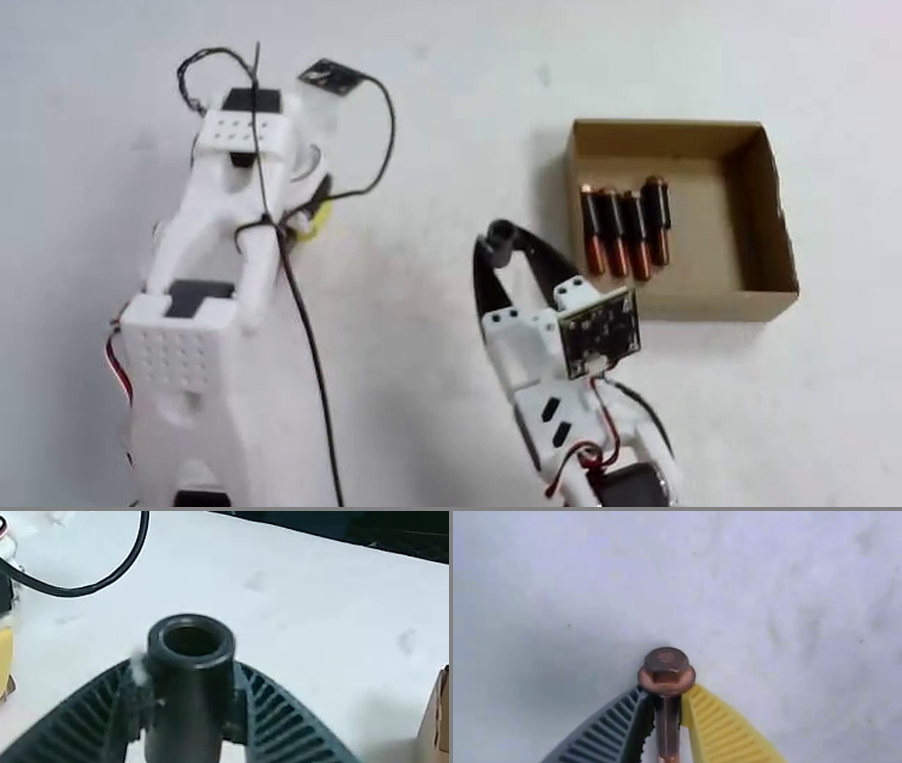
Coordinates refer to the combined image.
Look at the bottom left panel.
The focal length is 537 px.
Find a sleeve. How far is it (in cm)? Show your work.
Position in the image: (188, 694)
Edge pixels: (152, 699), (233, 699)
Span in pixels = 233 − 152 = 81 px
Actual span ≈ 1.8 cm
Depth = focal length × actual span ÷ span in pixels = 537 × 1.8 ÷ 81 = 11.9 cm
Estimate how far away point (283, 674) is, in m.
0.32
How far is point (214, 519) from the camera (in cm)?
49.2
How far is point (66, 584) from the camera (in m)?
0.39
